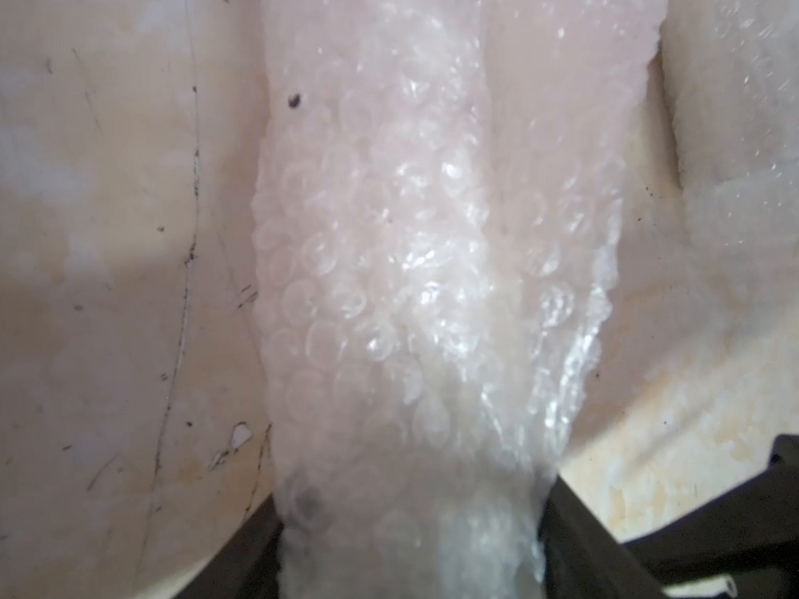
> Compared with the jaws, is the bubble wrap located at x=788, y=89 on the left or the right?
right
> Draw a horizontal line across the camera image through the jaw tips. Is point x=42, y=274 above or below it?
above
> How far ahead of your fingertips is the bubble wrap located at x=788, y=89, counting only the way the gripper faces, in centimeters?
14.0 cm
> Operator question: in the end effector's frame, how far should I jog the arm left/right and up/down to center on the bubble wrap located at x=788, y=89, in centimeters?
18.9 cm right; 9.4 cm up
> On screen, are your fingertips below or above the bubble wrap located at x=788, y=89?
below
